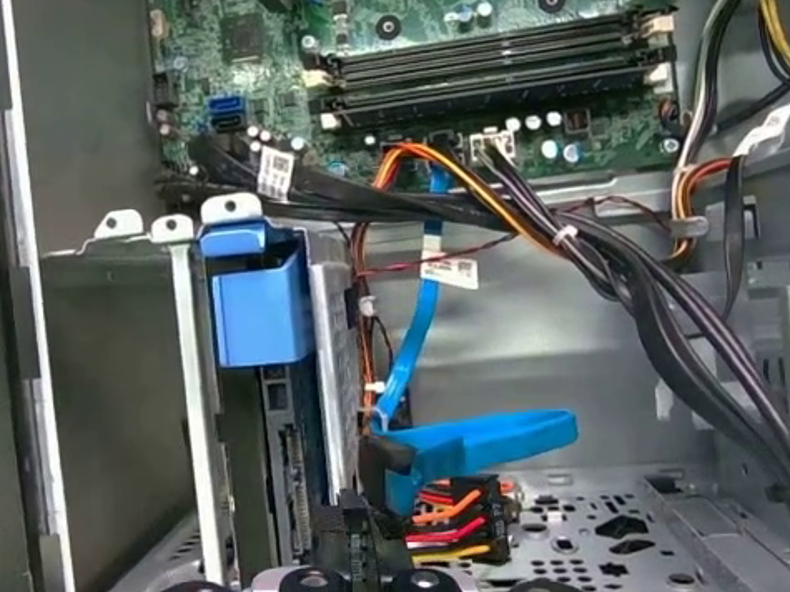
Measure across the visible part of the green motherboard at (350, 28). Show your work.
Physical span ≈ 23.8 cm
Edge pixels: (152, 28), (667, 28)
Span in the image = 667 − 152 = 515 px
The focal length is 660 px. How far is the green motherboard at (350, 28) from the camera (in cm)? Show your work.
Depth = focal length × physical span / span in the image = 660 × 23.8 / 515 = 30.5 cm
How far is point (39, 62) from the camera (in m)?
0.23
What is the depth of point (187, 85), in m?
0.33
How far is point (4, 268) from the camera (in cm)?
18.3
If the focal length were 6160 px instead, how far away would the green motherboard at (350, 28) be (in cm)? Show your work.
Depth = focal length × physical span / span in the image = 6160 × 23.8 / 515 = 284.7 cm
